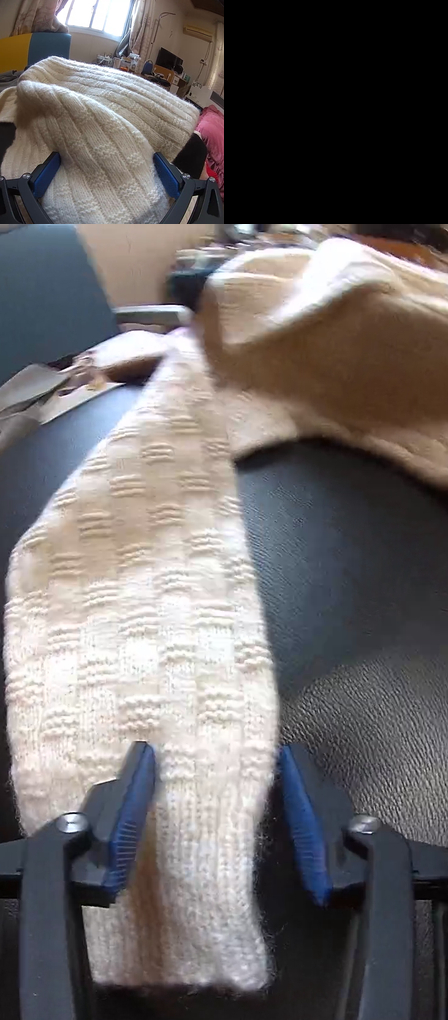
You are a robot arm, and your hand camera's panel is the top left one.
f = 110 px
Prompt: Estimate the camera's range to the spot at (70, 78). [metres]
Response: 0.146 m

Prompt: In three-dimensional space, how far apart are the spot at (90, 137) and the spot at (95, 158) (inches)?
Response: 0.7 in

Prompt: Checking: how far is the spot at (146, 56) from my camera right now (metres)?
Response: 1.414 m

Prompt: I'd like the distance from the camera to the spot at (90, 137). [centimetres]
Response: 8.7 cm

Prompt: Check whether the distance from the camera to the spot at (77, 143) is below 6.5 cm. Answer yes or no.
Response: no

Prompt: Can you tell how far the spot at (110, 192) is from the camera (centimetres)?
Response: 6.8 cm

